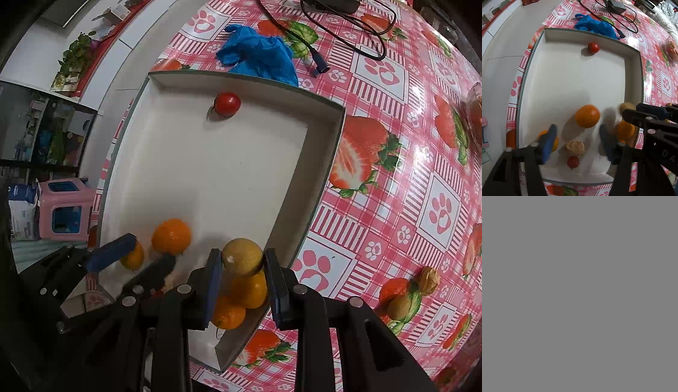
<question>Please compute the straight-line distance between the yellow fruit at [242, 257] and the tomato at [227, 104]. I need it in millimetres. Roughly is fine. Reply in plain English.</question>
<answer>The actual distance between the yellow fruit at [242, 257] and the tomato at [227, 104] is close to 130 millimeters.</answer>
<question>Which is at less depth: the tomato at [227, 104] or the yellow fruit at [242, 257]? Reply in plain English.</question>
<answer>Between the tomato at [227, 104] and the yellow fruit at [242, 257], the lens is nearest to the yellow fruit.</answer>
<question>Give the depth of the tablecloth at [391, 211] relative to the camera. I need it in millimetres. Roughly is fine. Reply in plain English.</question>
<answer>The distance between the lens and the tablecloth at [391, 211] is 136 millimeters.</answer>
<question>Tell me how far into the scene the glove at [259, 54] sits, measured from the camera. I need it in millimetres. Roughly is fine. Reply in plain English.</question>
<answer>The image puts the glove at [259, 54] at a depth of 141 millimeters.</answer>
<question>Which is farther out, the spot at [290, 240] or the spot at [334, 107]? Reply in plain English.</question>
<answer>Seen from the camera, of the spot at [290, 240] and the spot at [334, 107] the further one is the spot at [290, 240].</answer>
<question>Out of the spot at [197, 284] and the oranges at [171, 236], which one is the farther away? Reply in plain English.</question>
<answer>Of the pair the spot at [197, 284] and the oranges at [171, 236], the one farther out is the oranges at [171, 236].</answer>
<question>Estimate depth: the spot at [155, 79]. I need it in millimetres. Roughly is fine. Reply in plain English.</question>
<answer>The distance between the lens and the spot at [155, 79] is 164 millimeters.</answer>
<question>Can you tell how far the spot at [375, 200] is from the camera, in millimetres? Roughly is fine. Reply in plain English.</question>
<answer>The spot at [375, 200] lies at roughly 141 millimeters from the camera.</answer>
